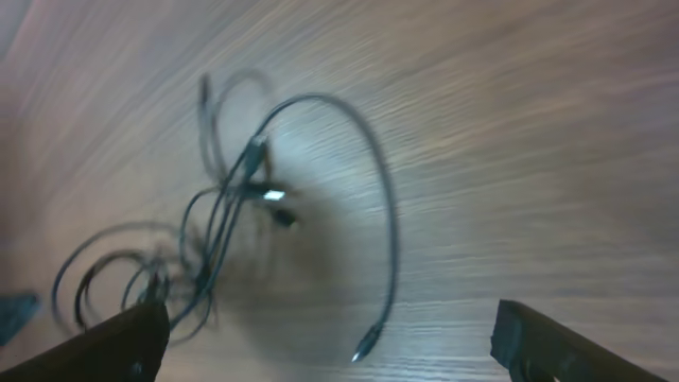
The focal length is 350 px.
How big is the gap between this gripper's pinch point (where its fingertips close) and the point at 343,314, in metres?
0.166

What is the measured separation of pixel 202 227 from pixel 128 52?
0.207 meters

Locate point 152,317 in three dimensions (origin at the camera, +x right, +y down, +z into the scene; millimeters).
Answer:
(-46, 32, 86)

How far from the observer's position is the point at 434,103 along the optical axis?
0.643ft

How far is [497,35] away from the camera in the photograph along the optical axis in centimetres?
17.5

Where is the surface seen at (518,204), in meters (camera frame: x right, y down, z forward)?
(0.095, 0.007, 0.179)

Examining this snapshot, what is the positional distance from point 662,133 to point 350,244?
171 mm

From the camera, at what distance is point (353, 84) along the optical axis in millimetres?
223

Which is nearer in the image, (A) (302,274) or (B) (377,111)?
(B) (377,111)

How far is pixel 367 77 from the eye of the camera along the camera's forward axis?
21.7 cm

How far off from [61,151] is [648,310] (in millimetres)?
645

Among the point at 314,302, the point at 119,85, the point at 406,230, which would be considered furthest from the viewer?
the point at 119,85

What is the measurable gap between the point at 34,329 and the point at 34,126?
16.20 inches

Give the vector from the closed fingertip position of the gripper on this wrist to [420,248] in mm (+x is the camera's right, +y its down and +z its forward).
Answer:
(52, 1, 117)

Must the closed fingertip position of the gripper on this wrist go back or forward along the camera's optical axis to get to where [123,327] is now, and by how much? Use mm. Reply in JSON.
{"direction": "back", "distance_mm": 21}

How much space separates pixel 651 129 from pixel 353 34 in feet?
0.529

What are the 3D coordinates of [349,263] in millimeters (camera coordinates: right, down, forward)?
(9, 52, 242)

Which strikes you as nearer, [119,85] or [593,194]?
[593,194]

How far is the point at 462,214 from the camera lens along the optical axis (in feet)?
0.641

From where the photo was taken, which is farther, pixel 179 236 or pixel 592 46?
pixel 179 236

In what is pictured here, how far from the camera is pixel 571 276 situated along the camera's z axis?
0.170 metres

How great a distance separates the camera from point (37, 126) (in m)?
0.531

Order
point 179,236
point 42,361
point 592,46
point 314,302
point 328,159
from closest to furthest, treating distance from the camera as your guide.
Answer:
point 42,361, point 592,46, point 328,159, point 314,302, point 179,236

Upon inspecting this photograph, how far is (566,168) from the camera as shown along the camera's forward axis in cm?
16.6

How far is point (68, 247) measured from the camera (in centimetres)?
52.1

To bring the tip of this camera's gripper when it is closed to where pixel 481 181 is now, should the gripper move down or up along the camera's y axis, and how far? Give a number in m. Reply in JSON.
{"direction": "up", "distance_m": 0.039}
